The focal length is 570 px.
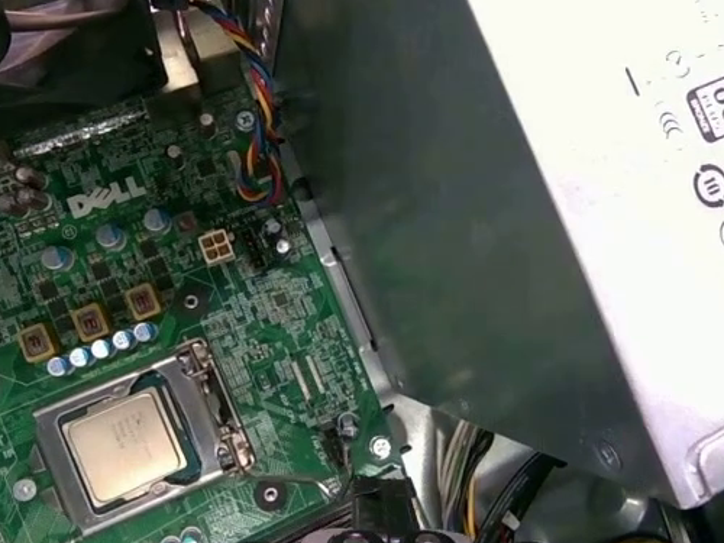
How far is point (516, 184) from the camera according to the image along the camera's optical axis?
0.090 m

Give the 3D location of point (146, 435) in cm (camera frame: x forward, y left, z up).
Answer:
(19.3, 7.4, -5.6)

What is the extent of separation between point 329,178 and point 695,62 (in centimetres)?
12.4

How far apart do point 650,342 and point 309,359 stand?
5.75 inches

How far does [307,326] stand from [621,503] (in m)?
0.157

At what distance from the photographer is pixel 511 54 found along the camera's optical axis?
83 millimetres

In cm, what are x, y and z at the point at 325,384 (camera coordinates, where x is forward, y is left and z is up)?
(21.4, 1.4, -4.2)

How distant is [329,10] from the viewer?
0.135 m

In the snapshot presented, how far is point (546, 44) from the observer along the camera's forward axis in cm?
8.4

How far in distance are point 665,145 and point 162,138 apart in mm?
174

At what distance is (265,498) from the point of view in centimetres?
20.5

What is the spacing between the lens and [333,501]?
21.2 centimetres

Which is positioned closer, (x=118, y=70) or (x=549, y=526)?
(x=118, y=70)

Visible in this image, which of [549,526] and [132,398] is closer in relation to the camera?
[132,398]

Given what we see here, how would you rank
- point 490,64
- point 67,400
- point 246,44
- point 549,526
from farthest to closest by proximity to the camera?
point 549,526 → point 67,400 → point 246,44 → point 490,64

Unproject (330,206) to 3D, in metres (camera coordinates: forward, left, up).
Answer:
(0.210, 0.011, 0.024)

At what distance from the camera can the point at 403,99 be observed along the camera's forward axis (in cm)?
11.6

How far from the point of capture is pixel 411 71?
0.353 feet

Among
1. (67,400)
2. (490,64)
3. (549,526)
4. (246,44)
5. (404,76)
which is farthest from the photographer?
(549,526)

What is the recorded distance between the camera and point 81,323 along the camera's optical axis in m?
0.191

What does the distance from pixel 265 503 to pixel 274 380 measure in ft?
0.145

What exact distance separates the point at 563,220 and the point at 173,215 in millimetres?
159

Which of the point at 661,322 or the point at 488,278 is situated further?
the point at 488,278
